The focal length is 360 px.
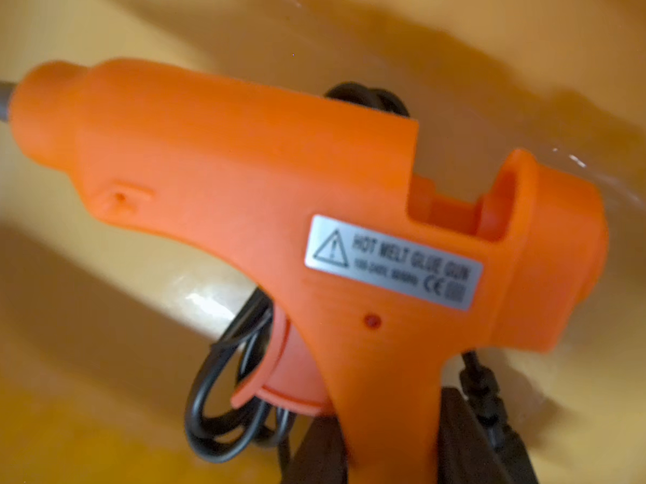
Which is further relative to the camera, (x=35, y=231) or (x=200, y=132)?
(x=35, y=231)

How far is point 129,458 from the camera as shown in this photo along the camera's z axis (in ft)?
0.413

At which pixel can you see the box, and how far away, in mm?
[35,400], 129 mm

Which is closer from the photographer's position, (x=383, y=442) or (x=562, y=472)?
(x=383, y=442)

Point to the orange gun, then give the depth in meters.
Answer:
[259, 187], 0.061 meters

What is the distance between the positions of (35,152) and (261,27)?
0.182ft

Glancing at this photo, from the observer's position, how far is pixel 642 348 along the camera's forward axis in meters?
0.099

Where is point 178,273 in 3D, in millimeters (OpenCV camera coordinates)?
(-43, 8, 123)

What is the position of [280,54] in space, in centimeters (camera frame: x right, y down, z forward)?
(-1.0, -4.7, 9.7)

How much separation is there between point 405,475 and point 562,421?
0.075 m

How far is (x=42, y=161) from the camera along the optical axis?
0.075 m

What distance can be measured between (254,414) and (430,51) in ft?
0.327

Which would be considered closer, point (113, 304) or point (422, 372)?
point (422, 372)

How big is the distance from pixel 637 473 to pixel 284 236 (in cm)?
13.5

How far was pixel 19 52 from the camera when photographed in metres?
0.107

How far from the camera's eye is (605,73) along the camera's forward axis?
80 mm

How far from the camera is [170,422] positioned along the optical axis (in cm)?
13.3

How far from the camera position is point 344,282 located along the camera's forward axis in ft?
0.208

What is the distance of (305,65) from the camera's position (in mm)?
96
